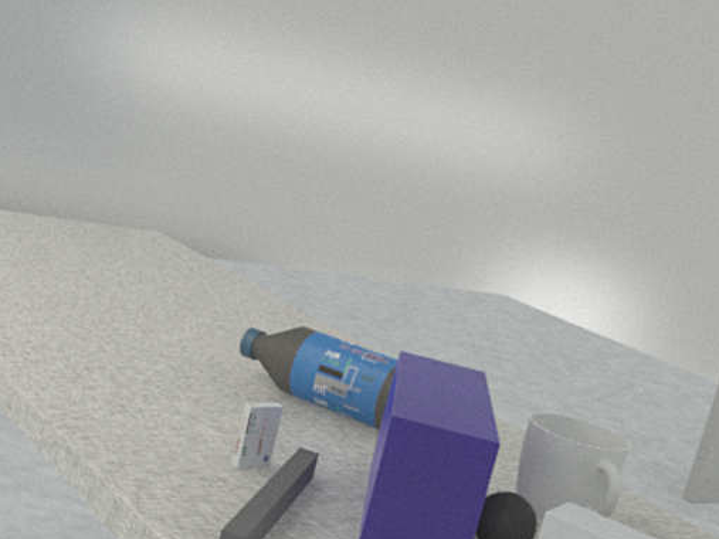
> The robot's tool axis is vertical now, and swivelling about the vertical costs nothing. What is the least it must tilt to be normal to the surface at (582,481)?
86°
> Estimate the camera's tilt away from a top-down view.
82°
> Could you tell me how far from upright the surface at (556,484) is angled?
6°
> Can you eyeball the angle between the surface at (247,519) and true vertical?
89°
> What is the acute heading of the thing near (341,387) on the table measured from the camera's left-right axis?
28°
